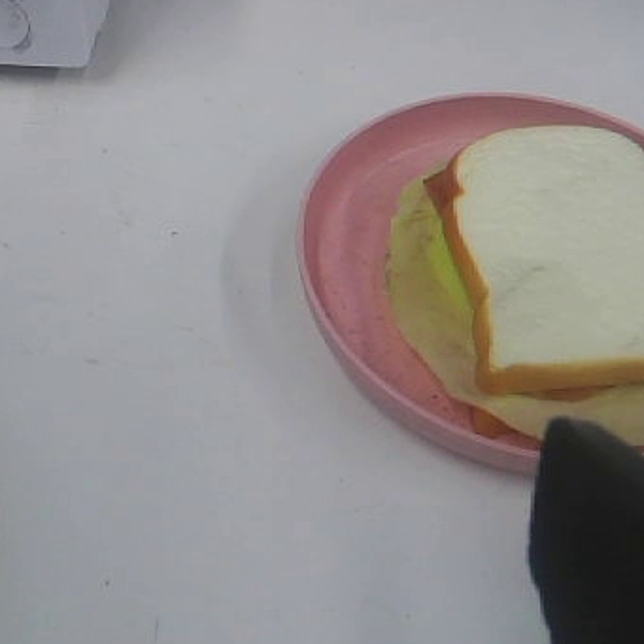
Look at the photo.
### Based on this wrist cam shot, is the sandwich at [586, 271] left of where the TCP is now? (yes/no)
No.

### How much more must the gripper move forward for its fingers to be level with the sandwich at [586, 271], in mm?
It's 253 millimetres.

